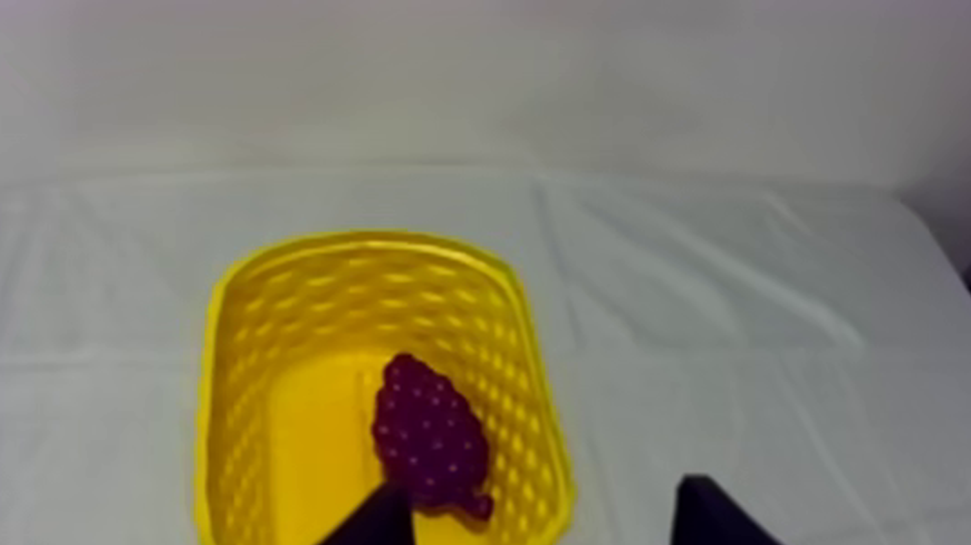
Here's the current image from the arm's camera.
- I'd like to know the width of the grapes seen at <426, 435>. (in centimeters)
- 6.3 centimeters.
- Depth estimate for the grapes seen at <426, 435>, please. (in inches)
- 15.2 inches.
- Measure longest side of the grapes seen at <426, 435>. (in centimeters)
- 9.4 centimeters.
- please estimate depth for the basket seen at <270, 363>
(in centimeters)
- 40.7 centimeters.
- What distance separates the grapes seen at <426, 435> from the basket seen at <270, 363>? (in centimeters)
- 11.4 centimeters.
